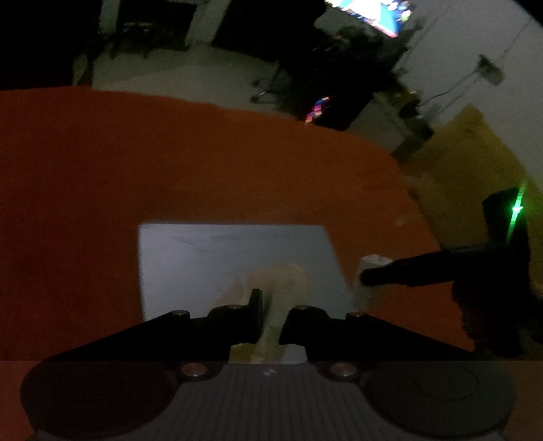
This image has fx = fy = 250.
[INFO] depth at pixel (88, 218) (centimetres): 31.9
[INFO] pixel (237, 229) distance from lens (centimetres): 41.5
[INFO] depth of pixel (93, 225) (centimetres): 31.9
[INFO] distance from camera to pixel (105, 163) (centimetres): 38.1
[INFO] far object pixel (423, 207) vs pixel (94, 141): pixel (423, 207)
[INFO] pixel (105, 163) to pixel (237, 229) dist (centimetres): 28.2
